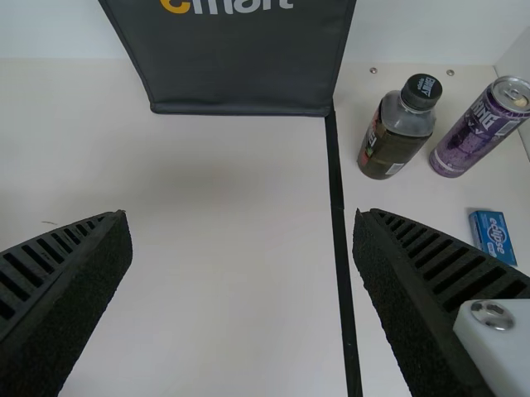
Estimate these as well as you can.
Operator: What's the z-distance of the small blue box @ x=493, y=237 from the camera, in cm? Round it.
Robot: About 44 centimetres.
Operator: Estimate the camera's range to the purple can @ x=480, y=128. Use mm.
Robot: The purple can @ x=480, y=128 sits about 399 millimetres away.
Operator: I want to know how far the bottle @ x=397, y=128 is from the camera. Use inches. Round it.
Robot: Depth: 15 inches.
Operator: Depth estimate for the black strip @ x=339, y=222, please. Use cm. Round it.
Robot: Close to 46 centimetres.
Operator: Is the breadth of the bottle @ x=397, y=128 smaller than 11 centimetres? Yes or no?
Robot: yes
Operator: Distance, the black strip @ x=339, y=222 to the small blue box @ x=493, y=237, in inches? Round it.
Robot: I'd say 8 inches.
